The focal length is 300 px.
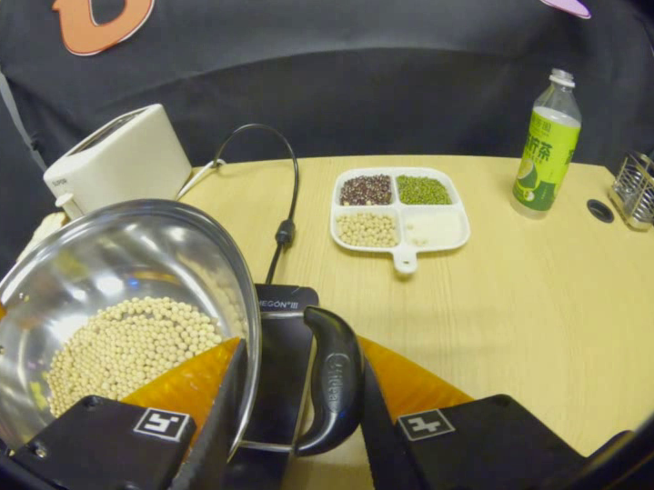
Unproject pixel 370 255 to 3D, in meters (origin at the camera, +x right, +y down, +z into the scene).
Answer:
(0.048, 0.013, 0.314)

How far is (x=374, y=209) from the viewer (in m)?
0.346

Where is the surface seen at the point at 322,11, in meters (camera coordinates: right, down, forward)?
(0.009, -0.460, 0.353)

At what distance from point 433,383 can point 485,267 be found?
22.5 centimetres

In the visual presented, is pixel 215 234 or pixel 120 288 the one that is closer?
pixel 215 234

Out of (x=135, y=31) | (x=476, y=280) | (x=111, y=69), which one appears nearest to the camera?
(x=476, y=280)

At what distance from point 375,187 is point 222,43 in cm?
42.1

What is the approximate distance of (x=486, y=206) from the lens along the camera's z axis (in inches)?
13.51

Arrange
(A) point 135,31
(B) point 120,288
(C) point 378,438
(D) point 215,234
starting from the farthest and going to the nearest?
(A) point 135,31 > (B) point 120,288 > (D) point 215,234 > (C) point 378,438

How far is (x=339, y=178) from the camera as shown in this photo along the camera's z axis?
399 mm

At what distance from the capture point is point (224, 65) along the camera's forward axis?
430 mm

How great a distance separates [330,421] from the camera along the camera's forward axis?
0.295ft

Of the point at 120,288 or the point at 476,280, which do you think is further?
the point at 476,280

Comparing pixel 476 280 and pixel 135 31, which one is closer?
pixel 476 280

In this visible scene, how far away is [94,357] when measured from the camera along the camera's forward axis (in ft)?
0.545

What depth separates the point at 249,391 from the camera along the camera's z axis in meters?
0.102

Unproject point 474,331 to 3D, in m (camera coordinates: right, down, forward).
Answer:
(0.135, 0.089, 0.231)

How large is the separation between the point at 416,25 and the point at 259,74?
0.315m

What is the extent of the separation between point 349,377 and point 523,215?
0.347 meters

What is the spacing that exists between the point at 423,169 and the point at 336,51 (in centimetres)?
29.3

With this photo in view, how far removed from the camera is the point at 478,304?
251 mm

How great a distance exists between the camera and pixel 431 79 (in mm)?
440

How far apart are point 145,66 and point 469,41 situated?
2.103 ft
